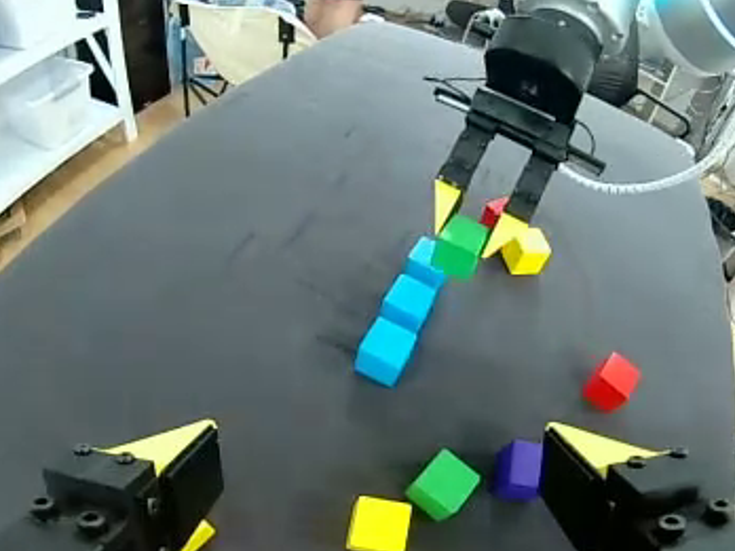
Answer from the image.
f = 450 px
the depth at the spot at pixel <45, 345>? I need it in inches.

10.9 in

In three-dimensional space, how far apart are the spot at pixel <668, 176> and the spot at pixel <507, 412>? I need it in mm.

523 mm

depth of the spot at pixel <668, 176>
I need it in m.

0.569 m

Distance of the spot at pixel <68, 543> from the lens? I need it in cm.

5.1 cm

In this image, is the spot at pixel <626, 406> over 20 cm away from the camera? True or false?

true

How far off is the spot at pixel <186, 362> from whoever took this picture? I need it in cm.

29.3 cm

